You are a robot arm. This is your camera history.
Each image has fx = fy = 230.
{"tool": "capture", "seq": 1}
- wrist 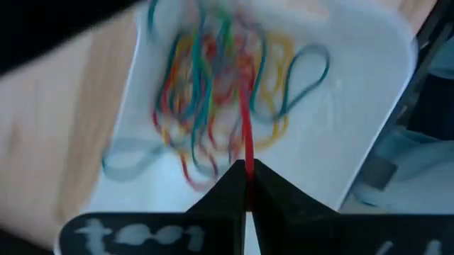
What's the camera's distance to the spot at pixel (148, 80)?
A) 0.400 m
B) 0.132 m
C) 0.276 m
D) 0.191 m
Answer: D
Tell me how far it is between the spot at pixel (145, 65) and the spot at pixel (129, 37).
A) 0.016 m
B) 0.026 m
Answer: B
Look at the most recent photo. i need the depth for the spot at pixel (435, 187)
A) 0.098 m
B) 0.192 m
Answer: B
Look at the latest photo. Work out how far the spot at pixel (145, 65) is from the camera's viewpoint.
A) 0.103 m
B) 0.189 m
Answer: B
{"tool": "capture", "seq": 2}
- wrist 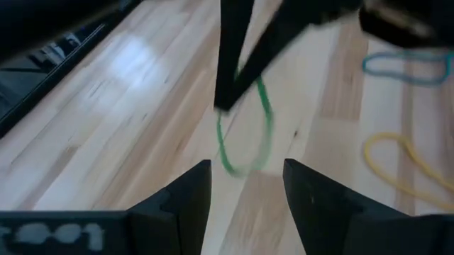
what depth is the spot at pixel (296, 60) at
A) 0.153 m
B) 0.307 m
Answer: B
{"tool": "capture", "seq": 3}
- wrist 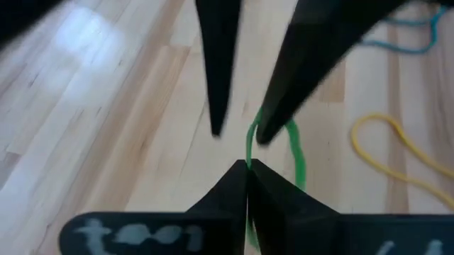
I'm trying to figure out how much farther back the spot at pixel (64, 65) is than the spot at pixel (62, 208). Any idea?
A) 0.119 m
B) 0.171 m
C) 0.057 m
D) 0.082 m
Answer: A
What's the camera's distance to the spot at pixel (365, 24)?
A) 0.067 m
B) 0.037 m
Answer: A
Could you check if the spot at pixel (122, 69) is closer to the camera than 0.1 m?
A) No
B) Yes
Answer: A
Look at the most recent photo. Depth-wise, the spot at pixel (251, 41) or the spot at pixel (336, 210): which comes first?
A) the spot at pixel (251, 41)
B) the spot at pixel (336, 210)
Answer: B
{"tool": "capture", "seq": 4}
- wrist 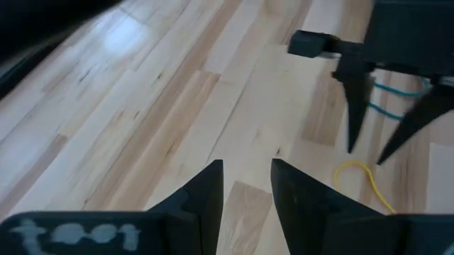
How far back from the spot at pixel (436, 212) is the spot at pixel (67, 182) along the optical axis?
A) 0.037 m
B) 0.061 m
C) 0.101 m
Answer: C
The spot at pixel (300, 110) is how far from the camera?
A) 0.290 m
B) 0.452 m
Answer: A
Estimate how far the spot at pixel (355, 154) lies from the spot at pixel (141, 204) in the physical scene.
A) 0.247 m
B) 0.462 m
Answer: A
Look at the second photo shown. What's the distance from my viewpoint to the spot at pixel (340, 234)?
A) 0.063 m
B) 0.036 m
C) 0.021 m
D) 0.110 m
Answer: A
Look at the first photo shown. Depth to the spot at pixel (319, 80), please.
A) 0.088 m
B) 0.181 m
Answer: B
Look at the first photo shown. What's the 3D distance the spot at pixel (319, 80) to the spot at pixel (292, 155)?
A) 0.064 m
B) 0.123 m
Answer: A
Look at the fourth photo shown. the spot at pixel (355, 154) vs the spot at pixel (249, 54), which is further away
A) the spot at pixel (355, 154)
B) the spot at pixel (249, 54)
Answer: B
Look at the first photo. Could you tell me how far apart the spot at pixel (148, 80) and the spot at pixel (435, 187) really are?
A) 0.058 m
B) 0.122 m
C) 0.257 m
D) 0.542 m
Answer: C
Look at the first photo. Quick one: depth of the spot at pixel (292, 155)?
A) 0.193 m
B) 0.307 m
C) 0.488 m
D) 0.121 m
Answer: A
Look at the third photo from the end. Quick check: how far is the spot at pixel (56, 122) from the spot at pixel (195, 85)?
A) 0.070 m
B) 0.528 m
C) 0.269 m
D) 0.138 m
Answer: C
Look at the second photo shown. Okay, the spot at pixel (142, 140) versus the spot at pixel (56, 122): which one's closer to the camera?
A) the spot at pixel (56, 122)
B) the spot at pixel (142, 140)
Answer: B
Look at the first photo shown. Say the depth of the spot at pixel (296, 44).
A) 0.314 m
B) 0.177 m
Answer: B
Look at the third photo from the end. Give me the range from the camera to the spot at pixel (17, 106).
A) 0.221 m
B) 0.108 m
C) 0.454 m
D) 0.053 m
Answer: C
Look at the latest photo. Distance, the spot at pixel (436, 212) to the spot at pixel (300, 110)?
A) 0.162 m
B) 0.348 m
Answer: A
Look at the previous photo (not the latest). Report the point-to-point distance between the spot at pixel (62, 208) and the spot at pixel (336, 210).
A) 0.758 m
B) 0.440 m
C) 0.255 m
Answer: C
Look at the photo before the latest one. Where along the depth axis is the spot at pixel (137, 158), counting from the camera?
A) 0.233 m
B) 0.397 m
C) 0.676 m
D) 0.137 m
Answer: A
